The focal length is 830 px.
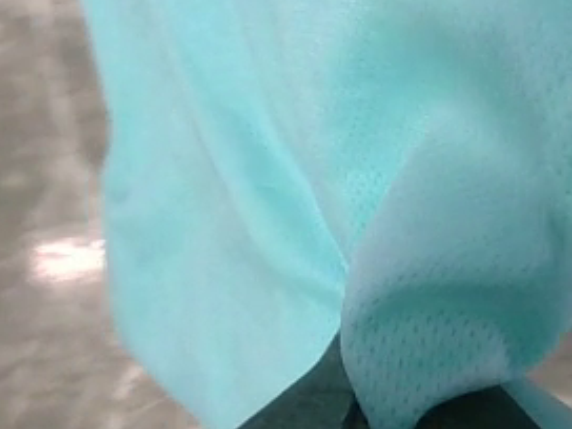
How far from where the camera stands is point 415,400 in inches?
3.70

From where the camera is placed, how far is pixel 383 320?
0.106 meters

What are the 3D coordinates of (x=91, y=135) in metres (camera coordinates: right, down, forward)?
(-0.066, -0.028, 0.306)

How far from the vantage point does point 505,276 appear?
10.7 centimetres

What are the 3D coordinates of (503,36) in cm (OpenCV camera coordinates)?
(3.2, -2.7, 12.0)

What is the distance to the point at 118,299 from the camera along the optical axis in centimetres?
28.1

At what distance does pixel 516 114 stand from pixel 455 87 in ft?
0.045

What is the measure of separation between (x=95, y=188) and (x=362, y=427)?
9.33 inches

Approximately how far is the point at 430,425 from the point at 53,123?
24.7cm

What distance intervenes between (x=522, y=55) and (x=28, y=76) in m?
0.226

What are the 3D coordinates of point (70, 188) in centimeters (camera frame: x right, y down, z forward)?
(-7.5, -0.9, 31.4)

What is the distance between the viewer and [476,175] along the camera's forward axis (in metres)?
0.116

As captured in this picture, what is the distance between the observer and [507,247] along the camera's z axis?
10.9 cm

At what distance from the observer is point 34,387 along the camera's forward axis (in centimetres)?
34.2

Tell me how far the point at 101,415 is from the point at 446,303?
259mm

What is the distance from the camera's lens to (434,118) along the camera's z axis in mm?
129

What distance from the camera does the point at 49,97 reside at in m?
0.306
